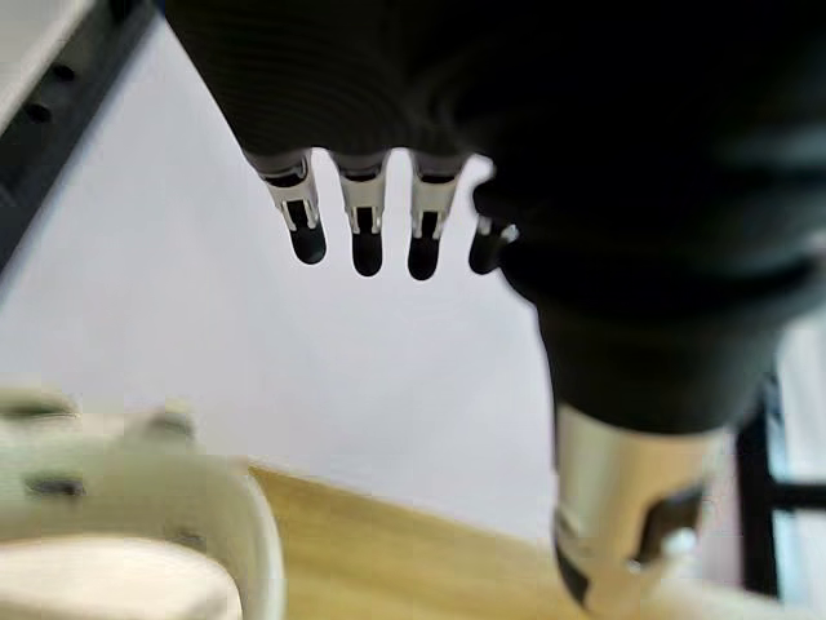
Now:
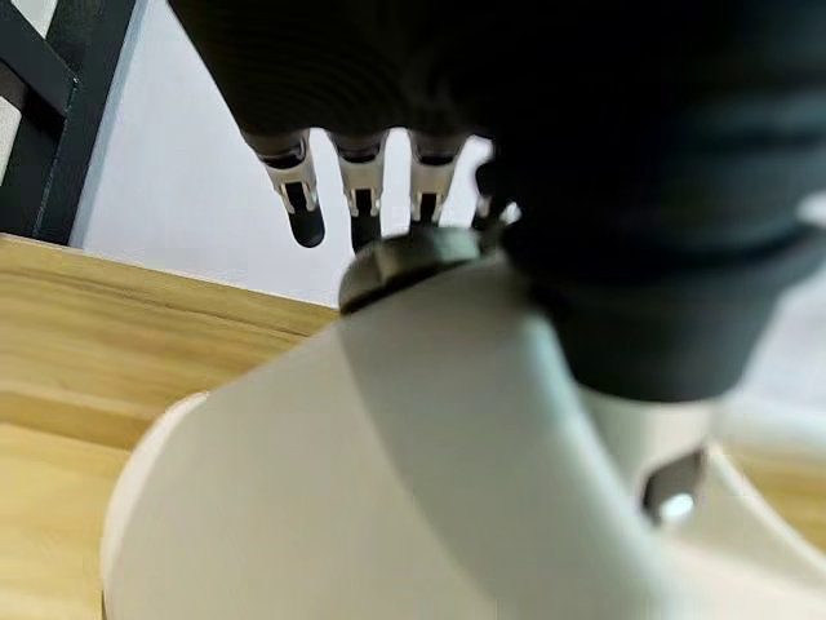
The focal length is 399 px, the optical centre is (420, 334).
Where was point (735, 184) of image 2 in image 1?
on the gripper
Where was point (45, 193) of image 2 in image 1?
out of view
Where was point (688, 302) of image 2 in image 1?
on the gripper
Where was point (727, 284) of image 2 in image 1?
on the gripper
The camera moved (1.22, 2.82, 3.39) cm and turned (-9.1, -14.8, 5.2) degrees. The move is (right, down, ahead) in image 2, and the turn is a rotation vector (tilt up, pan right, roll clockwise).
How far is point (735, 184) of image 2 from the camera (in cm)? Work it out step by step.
Match in image 1: it moves with the camera, so can't triangulate
Estimated depth ≈ 3.8 cm
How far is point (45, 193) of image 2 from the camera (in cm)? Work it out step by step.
Match in image 1: out of view, so can't triangulate
Estimated depth ≈ 13.7 cm
